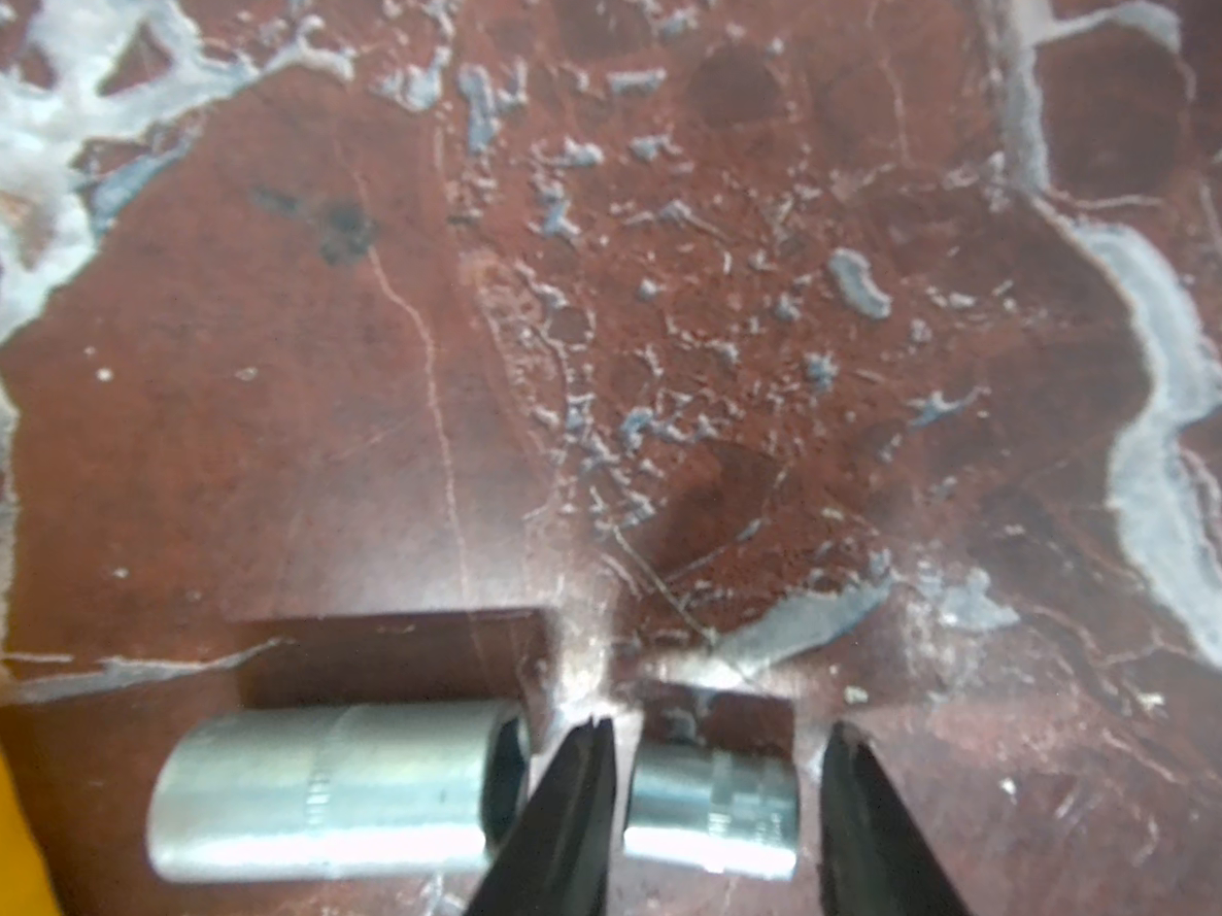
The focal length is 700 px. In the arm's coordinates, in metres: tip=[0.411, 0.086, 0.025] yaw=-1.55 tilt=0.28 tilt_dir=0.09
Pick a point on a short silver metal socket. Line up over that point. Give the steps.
Short silver metal socket: pixel (709, 810)
Spot straight below the gripper: (713, 759)
Offset right in the image ≈ 0.000 m
Offset up in the image ≈ -0.005 m
Image right, in the arm's axes = (cos(yaw), sin(yaw)) = (cos(-1.55), sin(-1.55)) = (0.021, -1.000)
Image up, in the arm's axes = (-sin(yaw), cos(yaw)) = (1.000, 0.021)
Move = offset right × image right + offset up × image up = 0.000 × (0.021, -1.000) + (-0.005) × (1.000, 0.021) = (-0.005, 0.000) m
Target = tip + move = (0.411, 0.086) + (-0.005, 0.000) = (0.406, 0.086) m
Distance to move = √((-0.005)² + 0.000²) = 0.005 m
Lined up to begin with (within 0.02 m)? 0.005 < 0.02, so yes
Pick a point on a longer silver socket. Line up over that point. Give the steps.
Longer silver socket: pixel (326, 800)
Spot straight below the gripper: (713, 759)
Offset right in the image ≈ -0.051 m
Offset up in the image ≈ -0.003 m
Image right, in the arm's axes = (cos(yaw), sin(yaw)) = (cos(-1.55), sin(-1.55)) = (0.021, -1.000)
Image up, in the arm's axes = (-sin(yaw), cos(yaw)) = (1.000, 0.021)
Move = offset right × image right + offset up × image up = -0.051 × (0.021, -1.000) + (-0.003) × (1.000, 0.021) = (-0.004, 0.051) m
Target = tip + move = (0.411, 0.086) + (-0.004, 0.051) = (0.407, 0.137) m
Distance to move = √((-0.004)² + 0.051²) = 0.051 m
Lined up to begin with (within 0.02 m)? 0.051 ≥ 0.02, so no
